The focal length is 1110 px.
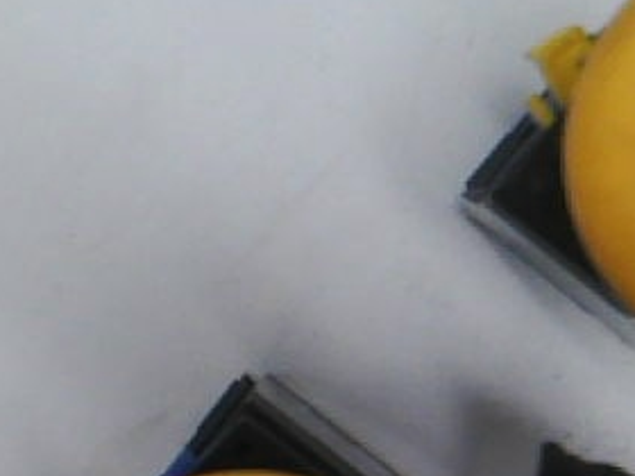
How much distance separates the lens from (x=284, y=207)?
170 millimetres

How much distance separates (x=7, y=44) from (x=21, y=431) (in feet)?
0.198

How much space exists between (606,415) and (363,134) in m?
0.055

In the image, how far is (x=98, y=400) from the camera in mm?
170

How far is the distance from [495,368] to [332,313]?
0.084 ft

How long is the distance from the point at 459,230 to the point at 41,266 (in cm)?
6.4

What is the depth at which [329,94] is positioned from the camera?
0.170 metres

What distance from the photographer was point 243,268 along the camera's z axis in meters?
0.170

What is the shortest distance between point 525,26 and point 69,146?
7.1 centimetres

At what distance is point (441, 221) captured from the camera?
169 millimetres

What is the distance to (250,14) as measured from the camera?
0.561ft

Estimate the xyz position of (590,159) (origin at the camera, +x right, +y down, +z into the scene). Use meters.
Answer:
(0.023, -0.007, 0.096)

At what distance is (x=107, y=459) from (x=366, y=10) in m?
0.079

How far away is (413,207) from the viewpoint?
6.68 inches

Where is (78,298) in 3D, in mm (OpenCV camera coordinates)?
(-37, 9, 170)

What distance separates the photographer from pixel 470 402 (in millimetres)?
168

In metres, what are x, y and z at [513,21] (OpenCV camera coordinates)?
(0.029, -0.032, 0.170)

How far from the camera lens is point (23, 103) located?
17.1 cm
